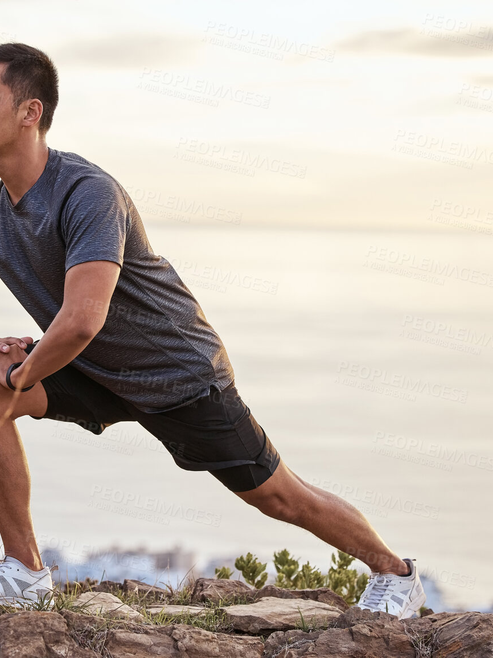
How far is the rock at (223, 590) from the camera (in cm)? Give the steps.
Edge pixels: (192, 589), (254, 591)
True span ≈ 28.8 cm
Span in pixels = √((254 − 192)² + (591 − 589)²) = 62 px
Focal length ≈ 970 px
Depth = focal length × true span / span in pixels = 970 × 28.8 / 62 = 450.6 cm
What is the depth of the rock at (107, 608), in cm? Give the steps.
Edge pixels: (73, 603), (142, 615)
True span ≈ 28.1 cm
Span in pixels = √((142 − 73)² + (615 − 603)²) = 70 px
Depth = focal length × true span / span in pixels = 970 × 28.1 / 70 = 389.4 cm
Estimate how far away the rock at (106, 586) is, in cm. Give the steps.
Edge pixels: (93, 586), (121, 590)
True span ≈ 13.4 cm
Span in pixels = √((121 − 93)² + (590 − 586)²) = 28 px
Depth = focal length × true span / span in pixels = 970 × 13.4 / 28 = 464.2 cm
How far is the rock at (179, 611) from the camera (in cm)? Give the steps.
Edge pixels: (146, 610), (211, 610)
True span ≈ 27.3 cm
Span in pixels = 211 − 146 = 65 px
Depth = focal length × true span / span in pixels = 970 × 27.3 / 65 = 407.4 cm
